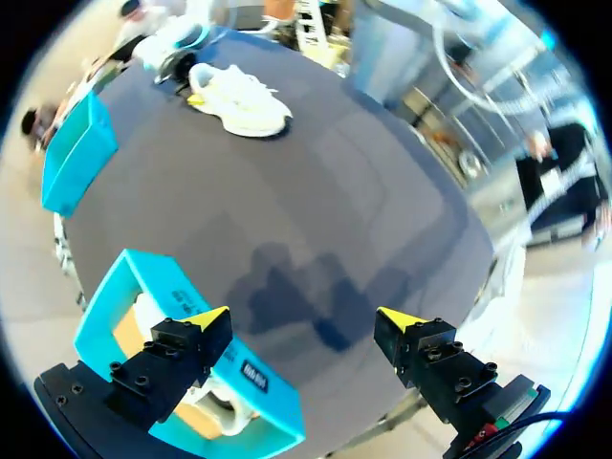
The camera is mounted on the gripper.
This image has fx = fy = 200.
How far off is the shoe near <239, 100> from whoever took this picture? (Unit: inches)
It's 12.7 inches away.
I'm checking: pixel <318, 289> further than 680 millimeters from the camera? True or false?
false
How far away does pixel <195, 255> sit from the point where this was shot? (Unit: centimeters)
Depth: 34.2 centimeters.
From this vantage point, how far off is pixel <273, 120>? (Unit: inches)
Estimated at 13.7 inches.
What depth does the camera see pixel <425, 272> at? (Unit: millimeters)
388 millimeters.
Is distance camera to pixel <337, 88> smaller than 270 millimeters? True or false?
false
